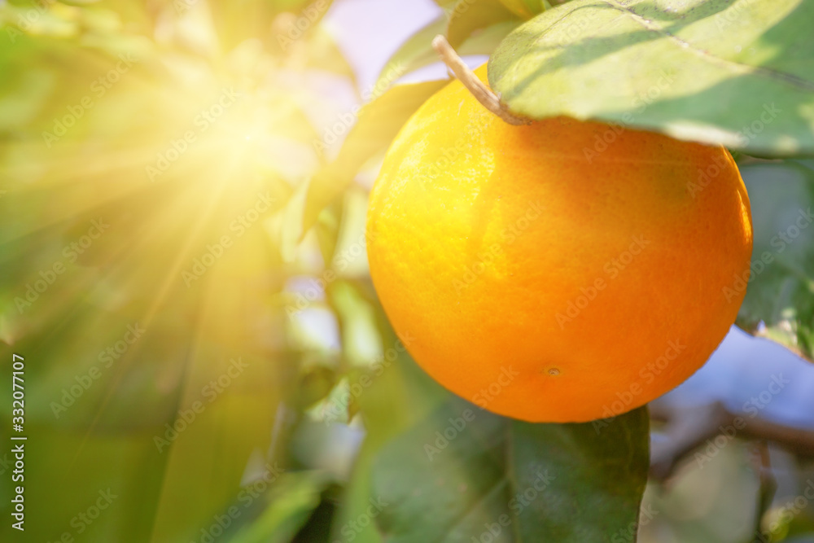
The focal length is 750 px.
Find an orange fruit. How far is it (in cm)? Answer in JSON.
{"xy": [556, 257], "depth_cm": 13.0}
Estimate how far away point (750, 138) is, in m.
0.093
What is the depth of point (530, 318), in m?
0.133
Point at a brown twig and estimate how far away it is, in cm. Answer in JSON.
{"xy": [474, 82], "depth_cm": 11.6}
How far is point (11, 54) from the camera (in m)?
0.188
